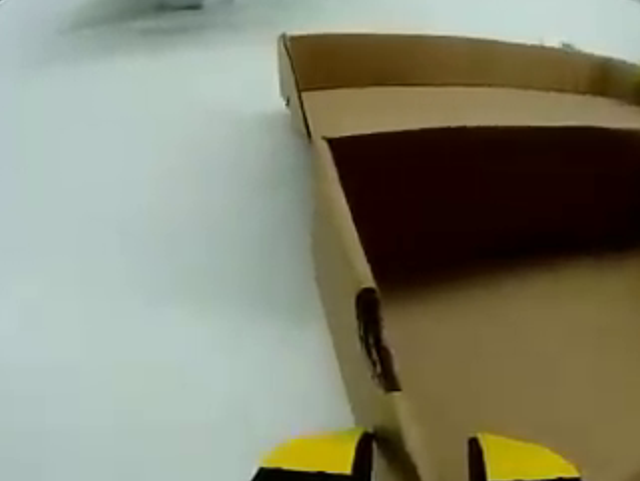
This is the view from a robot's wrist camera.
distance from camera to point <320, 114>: 25 cm.
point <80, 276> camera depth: 22 cm.
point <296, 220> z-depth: 24 cm.
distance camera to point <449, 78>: 29 cm.
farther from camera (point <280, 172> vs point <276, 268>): Point <280, 172>.
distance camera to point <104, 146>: 28 cm.
